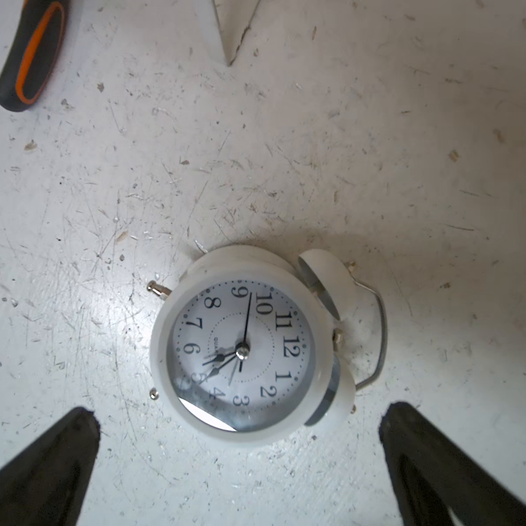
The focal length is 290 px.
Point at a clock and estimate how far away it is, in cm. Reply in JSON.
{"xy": [252, 377], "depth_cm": 13.9}
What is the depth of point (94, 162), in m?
0.175
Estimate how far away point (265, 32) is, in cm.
16.5
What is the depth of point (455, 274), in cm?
16.5
